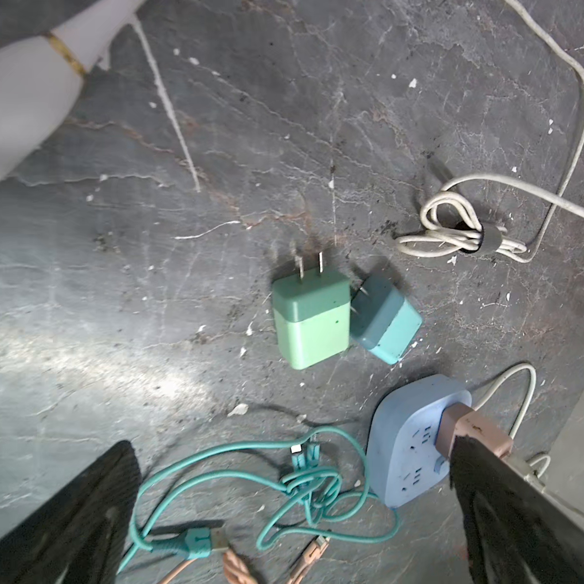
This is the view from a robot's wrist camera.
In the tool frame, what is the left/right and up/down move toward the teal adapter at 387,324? To line the gripper up with the teal adapter at 387,324 in its own frame, it should move 5.8 centimeters to the right and 3.0 centimeters down.
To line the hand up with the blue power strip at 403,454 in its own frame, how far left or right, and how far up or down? The gripper should go 8.5 centimeters to the right and 14.6 centimeters down.
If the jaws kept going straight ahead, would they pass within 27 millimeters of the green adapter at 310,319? Yes
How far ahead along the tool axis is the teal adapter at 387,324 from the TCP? 11.2 centimeters along the approach axis.
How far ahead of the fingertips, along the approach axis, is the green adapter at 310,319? Something like 8.7 centimeters.
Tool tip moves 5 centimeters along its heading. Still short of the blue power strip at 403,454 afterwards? Yes
